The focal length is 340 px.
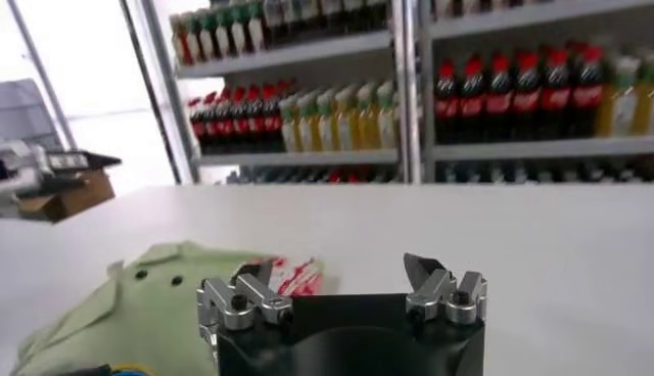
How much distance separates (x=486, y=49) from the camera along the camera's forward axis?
1.174m

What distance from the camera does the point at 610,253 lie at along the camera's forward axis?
15.10 inches

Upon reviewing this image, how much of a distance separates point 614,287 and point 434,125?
30.45 inches

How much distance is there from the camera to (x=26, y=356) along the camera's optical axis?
1.192 ft

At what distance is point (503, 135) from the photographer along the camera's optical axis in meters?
0.992

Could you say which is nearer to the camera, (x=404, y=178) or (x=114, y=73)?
(x=404, y=178)

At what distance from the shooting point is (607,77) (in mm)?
890

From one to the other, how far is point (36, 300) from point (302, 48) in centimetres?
95.2

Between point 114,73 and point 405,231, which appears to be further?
point 114,73

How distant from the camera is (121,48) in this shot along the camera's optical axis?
221.4cm

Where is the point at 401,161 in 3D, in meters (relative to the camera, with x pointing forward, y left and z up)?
(1.010, -0.210, 0.089)

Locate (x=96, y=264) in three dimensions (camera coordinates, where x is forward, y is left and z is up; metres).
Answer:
(0.546, 0.380, -0.117)

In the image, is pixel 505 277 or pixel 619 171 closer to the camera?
pixel 505 277

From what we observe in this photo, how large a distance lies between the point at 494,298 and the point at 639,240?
0.682 ft

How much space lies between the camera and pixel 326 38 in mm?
1103

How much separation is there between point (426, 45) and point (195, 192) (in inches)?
29.41

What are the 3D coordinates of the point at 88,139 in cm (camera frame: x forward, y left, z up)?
(268.0, 193.3, 41.9)

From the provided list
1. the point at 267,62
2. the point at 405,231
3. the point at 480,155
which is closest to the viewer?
the point at 405,231

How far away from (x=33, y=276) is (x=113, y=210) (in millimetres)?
242

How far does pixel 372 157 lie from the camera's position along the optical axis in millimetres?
1121

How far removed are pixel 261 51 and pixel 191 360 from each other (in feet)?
3.605

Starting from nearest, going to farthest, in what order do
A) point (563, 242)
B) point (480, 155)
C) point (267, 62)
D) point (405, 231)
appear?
point (563, 242), point (405, 231), point (480, 155), point (267, 62)

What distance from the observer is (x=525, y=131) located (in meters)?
0.964
